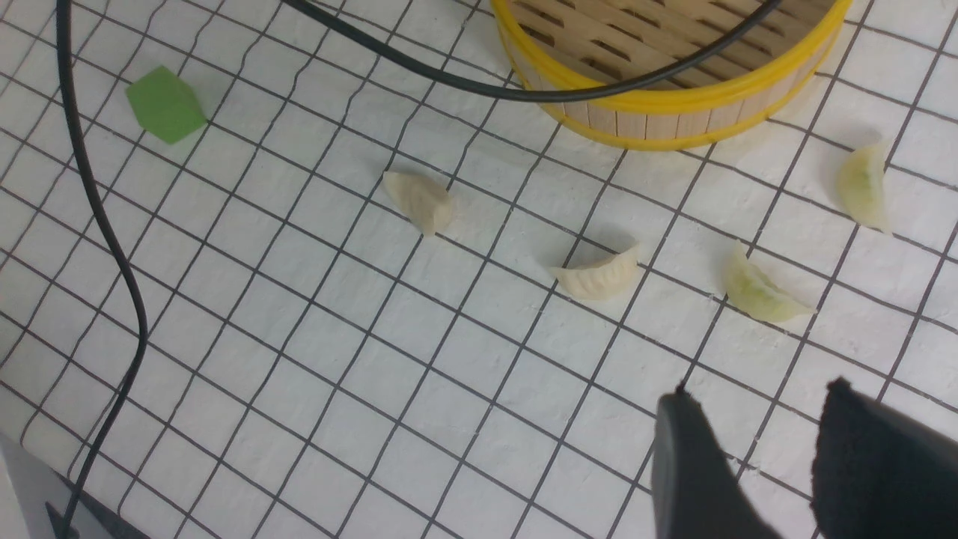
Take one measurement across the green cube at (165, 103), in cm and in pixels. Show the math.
True span: about 5.2 cm
Endpoints: (146, 73), (186, 137)
Span in pixels = sqrt((186 - 146)^2 + (137 - 73)^2) = 75 px
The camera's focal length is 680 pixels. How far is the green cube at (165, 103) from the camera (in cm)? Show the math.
Distance = focal length * true span / span in pixels = 680 * 5.2 / 75 = 47.1 cm
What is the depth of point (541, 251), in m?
0.440
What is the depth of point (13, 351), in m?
0.508
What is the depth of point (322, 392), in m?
0.450
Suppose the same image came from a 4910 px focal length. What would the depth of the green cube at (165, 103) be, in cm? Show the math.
Distance = focal length * true span / span in pixels = 4910 * 5.2 / 75 = 340.4 cm
